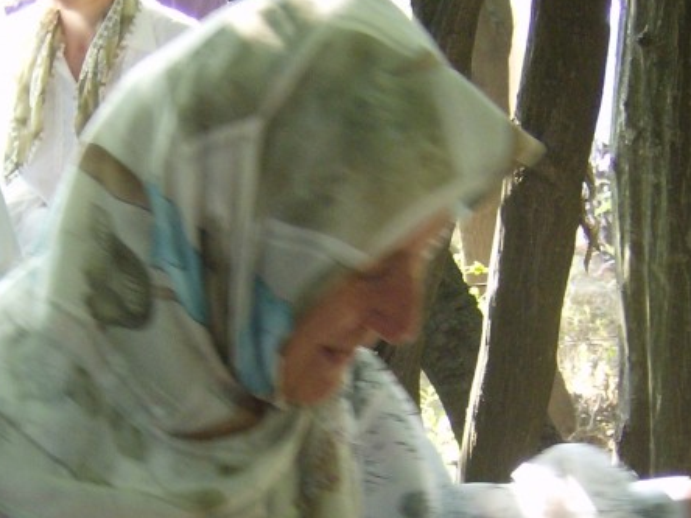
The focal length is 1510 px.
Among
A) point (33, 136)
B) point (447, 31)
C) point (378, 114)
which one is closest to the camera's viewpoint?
point (378, 114)

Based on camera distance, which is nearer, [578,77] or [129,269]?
[129,269]

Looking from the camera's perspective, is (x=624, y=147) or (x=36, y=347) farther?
(x=624, y=147)

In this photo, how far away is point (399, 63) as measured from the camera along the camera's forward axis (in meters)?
1.35

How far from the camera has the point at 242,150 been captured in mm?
1303

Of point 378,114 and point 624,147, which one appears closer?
point 378,114

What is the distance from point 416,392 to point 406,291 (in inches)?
77.7

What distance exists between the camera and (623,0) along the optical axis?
3.60m

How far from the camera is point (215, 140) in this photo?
1.31 meters

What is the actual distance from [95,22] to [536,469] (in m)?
3.27

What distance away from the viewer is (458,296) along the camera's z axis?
3805mm

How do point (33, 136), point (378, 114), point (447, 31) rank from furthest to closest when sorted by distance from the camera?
1. point (33, 136)
2. point (447, 31)
3. point (378, 114)

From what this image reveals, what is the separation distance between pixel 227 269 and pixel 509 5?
18.3 ft

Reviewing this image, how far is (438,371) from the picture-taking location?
151 inches

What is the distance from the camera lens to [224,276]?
1351 millimetres

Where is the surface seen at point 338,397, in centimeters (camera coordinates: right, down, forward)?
(-1, 16, 171)

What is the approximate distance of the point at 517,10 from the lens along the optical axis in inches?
426

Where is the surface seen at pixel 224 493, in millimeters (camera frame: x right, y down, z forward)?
(-116, 225, 1433)

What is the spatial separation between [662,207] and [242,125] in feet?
6.60

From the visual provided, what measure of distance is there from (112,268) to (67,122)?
139 inches

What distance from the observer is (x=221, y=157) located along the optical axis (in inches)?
51.5

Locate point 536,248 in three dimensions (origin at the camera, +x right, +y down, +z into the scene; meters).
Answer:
(0.44, -0.02, 3.50)

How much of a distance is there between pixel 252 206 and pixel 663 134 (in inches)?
78.0
